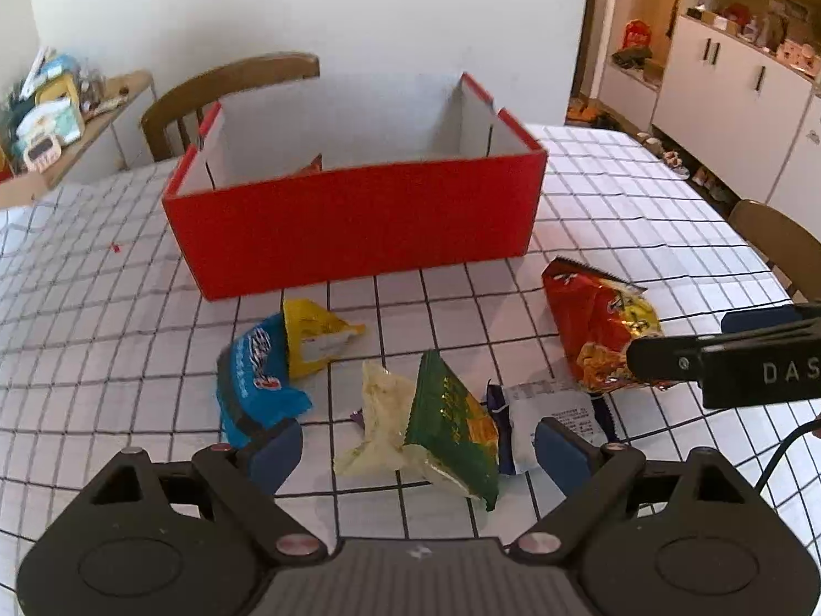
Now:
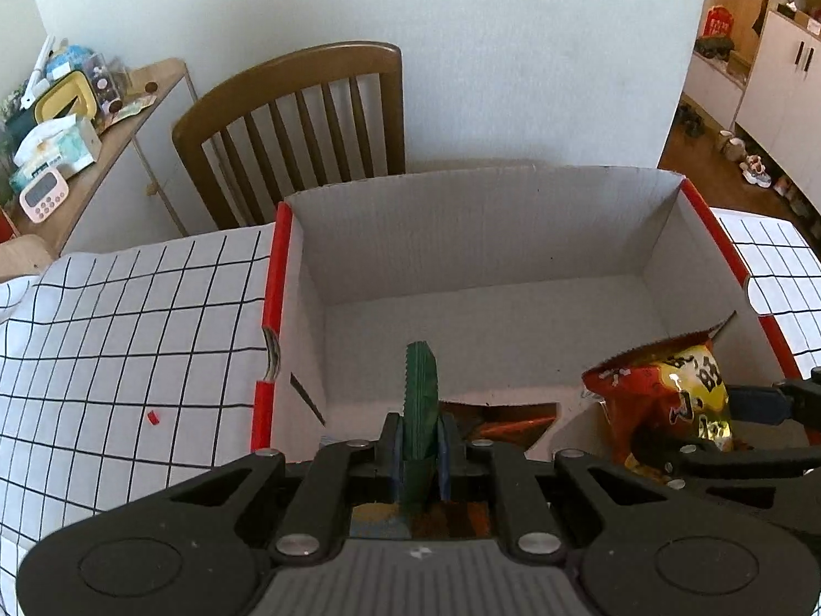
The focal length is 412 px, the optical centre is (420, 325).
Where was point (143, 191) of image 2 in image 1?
[115, 166]
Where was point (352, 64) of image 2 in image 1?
[279, 71]
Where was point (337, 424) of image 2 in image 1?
hidden
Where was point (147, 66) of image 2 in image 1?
[120, 76]
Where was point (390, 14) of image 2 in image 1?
[313, 32]
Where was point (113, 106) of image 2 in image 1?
[92, 105]
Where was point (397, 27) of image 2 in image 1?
[319, 43]
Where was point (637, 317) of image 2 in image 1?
hidden
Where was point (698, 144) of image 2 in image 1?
hidden
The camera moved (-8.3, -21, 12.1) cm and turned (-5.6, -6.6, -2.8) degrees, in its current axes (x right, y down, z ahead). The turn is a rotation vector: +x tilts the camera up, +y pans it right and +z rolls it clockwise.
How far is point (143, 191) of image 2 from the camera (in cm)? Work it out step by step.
Match in image 1: (115, 166)
Lens distortion: too large to triangulate
Estimated depth ≈ 58.2 cm
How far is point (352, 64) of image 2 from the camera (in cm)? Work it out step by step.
Match in image 1: (279, 71)
Lens distortion: too large to triangulate
Estimated depth ≈ 65.0 cm
